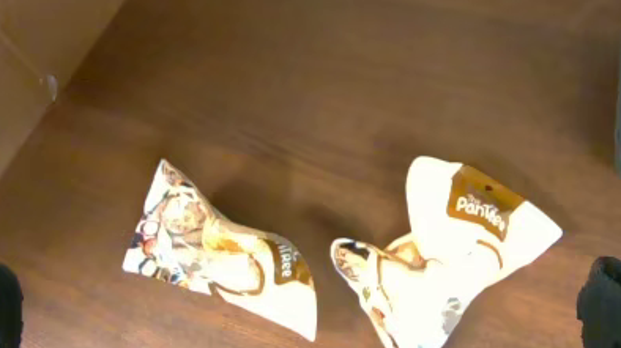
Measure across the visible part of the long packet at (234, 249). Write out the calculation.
Real size ≈ 17.8 cm
Endpoints: (144, 215), (310, 278)
Apparent size = √((310 - 144)² + (278 - 215)²) = 178 px
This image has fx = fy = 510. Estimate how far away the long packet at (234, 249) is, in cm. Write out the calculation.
Depth = focal length × real size / apparent size = 510 × 17.8 / 178 = 51.0 cm
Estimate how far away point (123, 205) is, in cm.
58.1
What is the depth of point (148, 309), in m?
0.517
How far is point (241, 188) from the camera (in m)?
0.573
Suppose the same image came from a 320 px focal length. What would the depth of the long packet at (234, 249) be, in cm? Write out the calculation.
Depth = focal length × real size / apparent size = 320 × 17.8 / 178 = 32.0 cm
